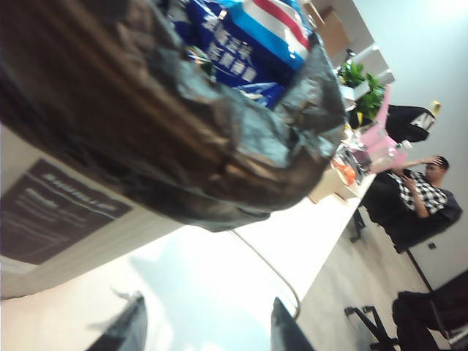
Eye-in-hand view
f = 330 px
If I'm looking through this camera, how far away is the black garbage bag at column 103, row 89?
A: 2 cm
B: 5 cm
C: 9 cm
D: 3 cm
C: 9 cm
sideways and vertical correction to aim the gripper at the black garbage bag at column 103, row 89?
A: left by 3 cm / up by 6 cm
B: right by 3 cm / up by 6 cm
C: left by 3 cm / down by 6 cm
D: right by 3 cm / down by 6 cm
A: left by 3 cm / up by 6 cm
